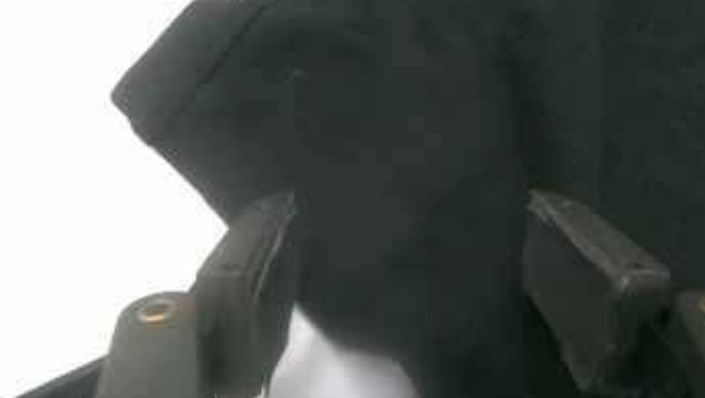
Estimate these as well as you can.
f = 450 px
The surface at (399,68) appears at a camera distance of 13.9 cm.
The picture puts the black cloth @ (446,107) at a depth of 13.3 cm.
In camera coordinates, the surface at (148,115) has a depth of 13.0 cm.
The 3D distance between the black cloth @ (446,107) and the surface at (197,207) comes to 8.0 cm.
